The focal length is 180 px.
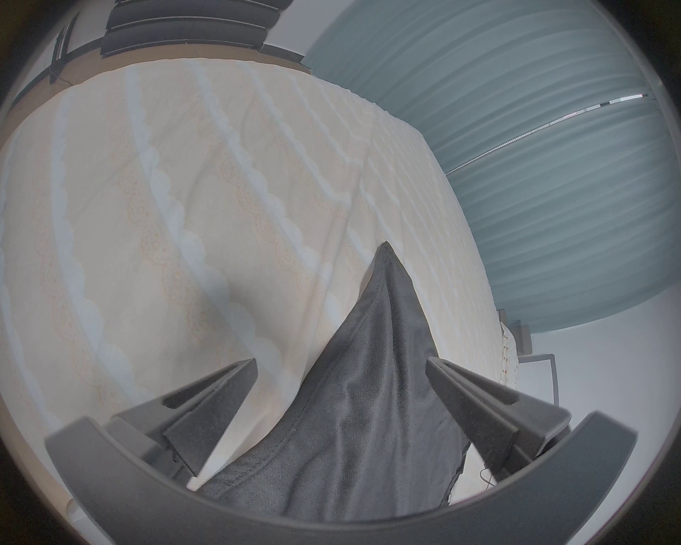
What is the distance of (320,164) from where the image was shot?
0.199m

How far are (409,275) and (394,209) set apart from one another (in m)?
0.112

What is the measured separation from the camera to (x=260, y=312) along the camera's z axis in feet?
0.385

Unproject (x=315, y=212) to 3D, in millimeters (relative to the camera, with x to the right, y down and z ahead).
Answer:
(-23, -59, 174)

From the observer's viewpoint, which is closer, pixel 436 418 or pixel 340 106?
pixel 436 418

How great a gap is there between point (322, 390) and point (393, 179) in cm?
34.9

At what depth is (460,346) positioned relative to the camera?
0.357 meters

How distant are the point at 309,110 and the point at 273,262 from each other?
9.80 inches

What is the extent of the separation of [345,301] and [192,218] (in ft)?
0.454

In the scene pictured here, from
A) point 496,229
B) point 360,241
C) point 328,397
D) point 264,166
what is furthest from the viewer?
point 496,229

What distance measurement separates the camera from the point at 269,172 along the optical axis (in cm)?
15.0

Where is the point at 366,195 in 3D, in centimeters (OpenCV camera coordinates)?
(3.6, -10.5, 24.0)

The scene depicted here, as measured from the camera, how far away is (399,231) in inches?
10.84

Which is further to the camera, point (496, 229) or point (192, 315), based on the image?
point (496, 229)

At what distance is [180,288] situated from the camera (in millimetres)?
88

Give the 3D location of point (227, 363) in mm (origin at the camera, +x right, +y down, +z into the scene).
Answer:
(-68, 55, 94)

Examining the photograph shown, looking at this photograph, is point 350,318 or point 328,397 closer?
point 328,397

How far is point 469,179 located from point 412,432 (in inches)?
57.24

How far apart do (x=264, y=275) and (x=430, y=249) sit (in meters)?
0.326

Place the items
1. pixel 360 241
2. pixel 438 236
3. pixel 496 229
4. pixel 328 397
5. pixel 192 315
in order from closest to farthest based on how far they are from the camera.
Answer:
pixel 192 315, pixel 328 397, pixel 360 241, pixel 438 236, pixel 496 229

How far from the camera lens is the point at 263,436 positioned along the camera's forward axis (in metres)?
0.091

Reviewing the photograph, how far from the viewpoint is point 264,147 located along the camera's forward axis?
0.501 feet

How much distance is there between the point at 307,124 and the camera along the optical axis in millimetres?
204
